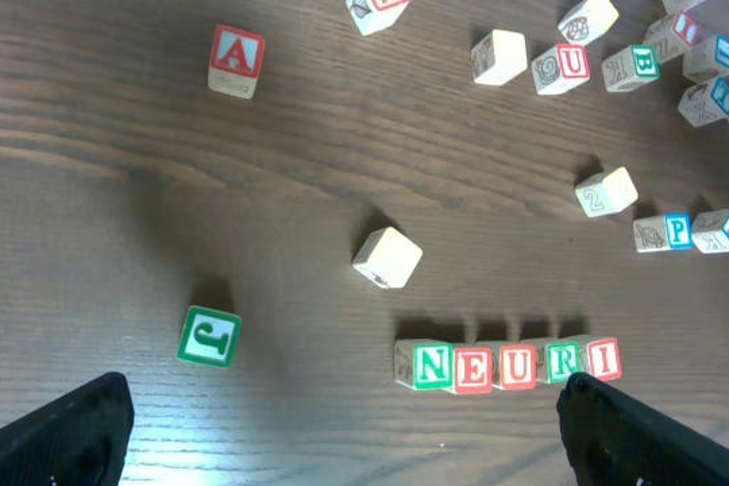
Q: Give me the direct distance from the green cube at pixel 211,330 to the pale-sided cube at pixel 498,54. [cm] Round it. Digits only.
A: 29
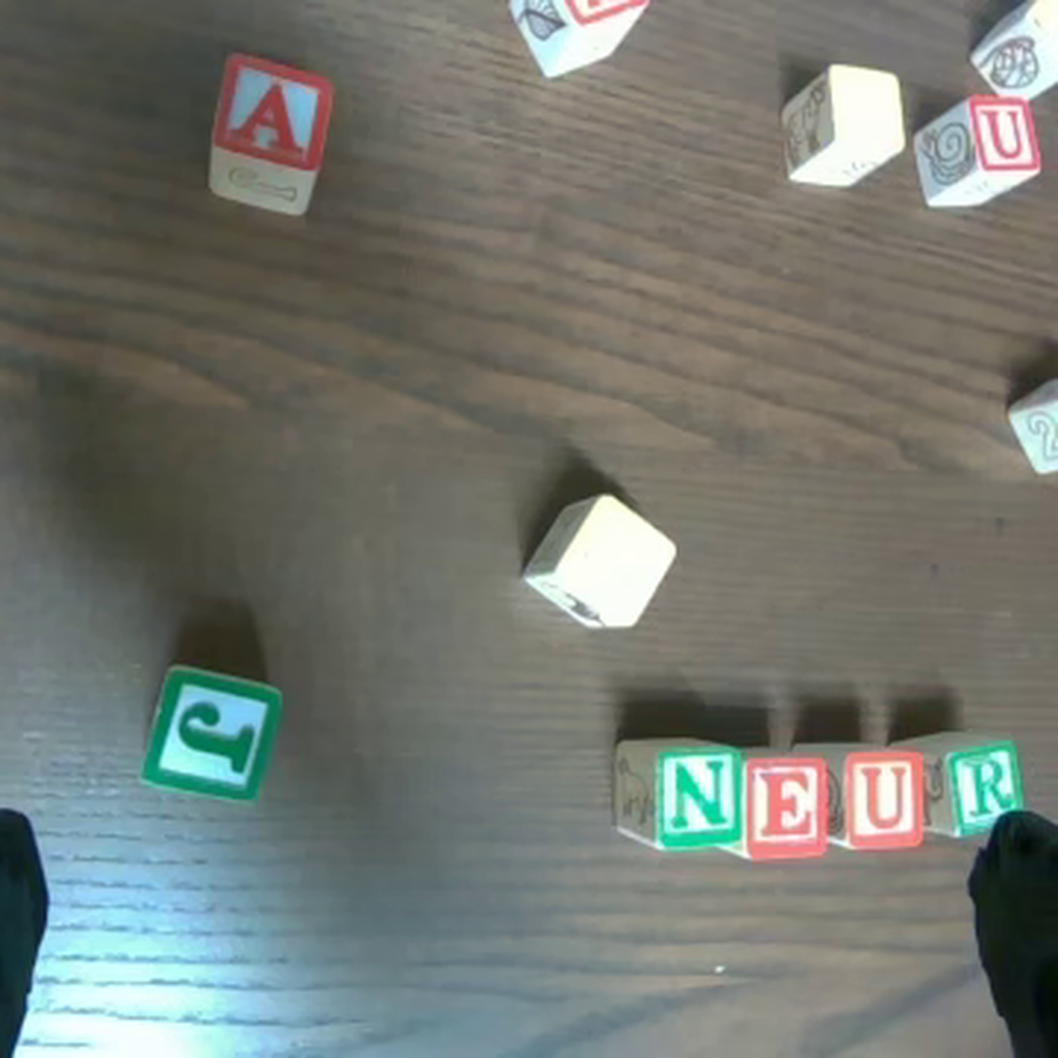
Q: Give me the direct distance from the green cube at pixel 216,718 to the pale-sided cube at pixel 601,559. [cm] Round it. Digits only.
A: 12
